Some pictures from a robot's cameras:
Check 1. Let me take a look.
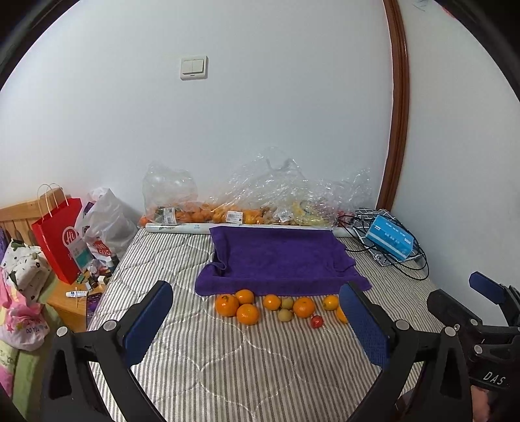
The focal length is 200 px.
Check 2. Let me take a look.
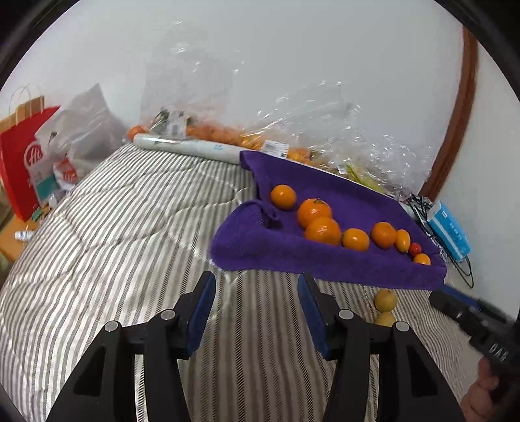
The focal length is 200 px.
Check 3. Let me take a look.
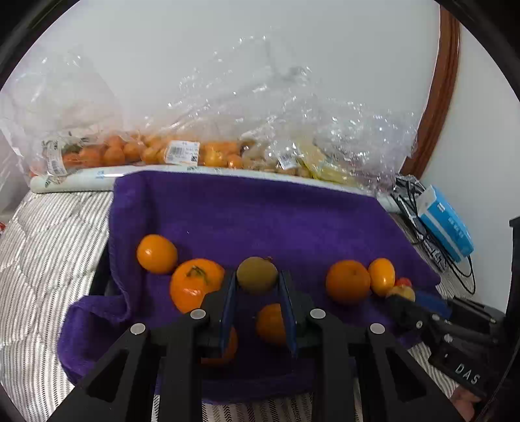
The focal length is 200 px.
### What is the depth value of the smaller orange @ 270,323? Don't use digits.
Twelve centimetres

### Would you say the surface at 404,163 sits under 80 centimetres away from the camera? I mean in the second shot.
Yes

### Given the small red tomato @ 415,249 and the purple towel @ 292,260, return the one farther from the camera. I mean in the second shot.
The small red tomato

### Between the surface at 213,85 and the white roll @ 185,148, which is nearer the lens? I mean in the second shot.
The surface at 213,85

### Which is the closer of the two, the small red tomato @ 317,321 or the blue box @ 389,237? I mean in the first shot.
The small red tomato

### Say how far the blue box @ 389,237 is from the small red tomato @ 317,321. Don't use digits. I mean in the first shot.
Thirty-seven centimetres

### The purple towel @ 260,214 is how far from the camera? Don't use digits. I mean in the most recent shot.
Twenty-three centimetres

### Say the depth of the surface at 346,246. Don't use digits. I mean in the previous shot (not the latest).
Twenty-three centimetres

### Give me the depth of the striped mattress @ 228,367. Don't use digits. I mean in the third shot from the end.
Twenty-six centimetres

